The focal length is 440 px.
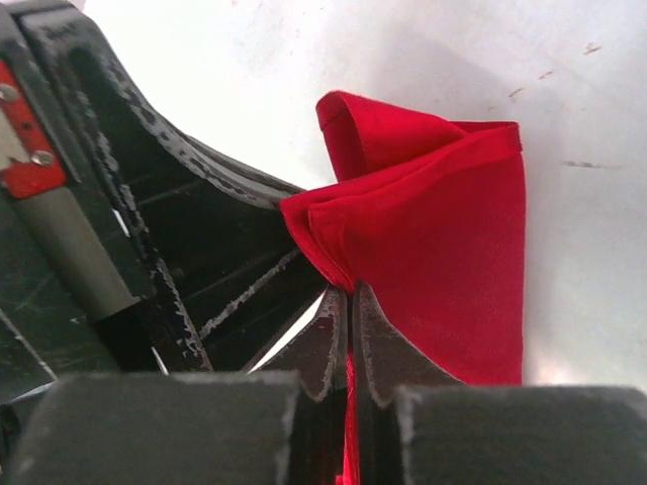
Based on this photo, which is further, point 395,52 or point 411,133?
point 395,52

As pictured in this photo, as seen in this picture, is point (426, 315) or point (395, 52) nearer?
point (426, 315)

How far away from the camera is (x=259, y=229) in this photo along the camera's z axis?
0.426 ft

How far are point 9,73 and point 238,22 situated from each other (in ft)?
0.670

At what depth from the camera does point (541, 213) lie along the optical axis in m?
0.149

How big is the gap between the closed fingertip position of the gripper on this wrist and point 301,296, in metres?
0.017

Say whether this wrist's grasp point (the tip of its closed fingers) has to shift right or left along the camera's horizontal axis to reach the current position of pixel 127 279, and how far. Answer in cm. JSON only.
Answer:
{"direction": "left", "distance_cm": 4.9}

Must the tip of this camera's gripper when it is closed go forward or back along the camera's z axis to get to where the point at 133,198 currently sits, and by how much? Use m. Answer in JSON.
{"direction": "back", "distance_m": 0.052}

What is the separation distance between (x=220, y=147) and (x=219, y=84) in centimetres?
3.6

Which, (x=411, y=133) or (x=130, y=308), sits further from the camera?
(x=411, y=133)

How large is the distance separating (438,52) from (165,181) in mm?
125

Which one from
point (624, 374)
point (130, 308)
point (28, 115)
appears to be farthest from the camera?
point (624, 374)

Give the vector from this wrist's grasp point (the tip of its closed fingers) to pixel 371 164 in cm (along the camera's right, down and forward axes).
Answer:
(0.7, -4.4, 0.2)

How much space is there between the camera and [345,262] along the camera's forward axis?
13.7 centimetres

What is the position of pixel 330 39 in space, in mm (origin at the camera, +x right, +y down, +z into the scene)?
(3, -96, 206)

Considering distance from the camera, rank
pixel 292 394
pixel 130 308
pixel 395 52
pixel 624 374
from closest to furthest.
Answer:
pixel 292 394
pixel 130 308
pixel 624 374
pixel 395 52

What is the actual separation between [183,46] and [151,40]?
0.039 metres

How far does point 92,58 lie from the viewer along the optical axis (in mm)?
79

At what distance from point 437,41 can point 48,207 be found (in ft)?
0.500

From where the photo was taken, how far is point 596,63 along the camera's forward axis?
136 millimetres

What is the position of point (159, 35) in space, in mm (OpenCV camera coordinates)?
(-108, -137, 295)

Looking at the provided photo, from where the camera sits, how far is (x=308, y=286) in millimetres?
151

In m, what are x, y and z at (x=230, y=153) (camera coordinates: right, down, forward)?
(-0.052, -0.051, 0.254)

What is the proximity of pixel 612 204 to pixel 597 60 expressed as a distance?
0.157ft

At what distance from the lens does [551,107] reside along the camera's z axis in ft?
0.478

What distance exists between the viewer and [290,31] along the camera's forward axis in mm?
221

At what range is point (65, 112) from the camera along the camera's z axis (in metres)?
0.078
